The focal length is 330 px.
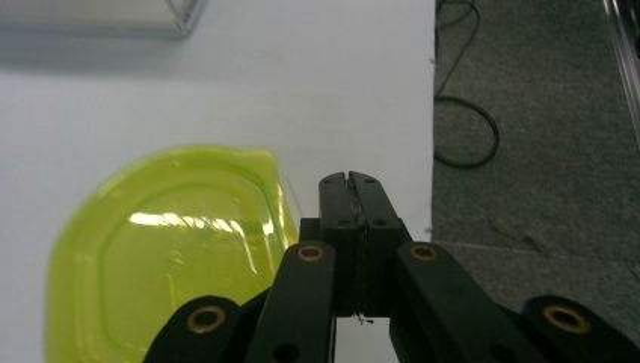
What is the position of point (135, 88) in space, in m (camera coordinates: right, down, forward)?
(-0.148, -0.074, 0.262)

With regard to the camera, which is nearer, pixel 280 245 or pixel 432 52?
pixel 280 245

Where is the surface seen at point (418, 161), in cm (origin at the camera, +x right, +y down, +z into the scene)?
(6.4, -1.3, 21.2)

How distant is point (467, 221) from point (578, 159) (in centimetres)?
41.3

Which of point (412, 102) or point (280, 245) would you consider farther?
point (412, 102)

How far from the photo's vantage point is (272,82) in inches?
9.81

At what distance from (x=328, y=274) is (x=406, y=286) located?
0.016 meters

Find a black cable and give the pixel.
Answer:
[495, 135]

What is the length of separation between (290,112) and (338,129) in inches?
1.50

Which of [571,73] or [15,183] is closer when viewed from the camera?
[15,183]

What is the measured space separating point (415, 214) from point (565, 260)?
949 mm

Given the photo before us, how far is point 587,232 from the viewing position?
91.8cm

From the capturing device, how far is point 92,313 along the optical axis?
0.194 m

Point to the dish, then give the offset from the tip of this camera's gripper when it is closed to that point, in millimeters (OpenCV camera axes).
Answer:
(165, 265), offset (-102, 45, 86)

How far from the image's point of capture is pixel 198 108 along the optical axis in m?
0.248

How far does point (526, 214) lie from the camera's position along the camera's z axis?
953 millimetres

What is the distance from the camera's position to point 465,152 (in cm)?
104.8

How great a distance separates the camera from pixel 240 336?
57 mm

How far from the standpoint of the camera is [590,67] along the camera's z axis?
3.726ft
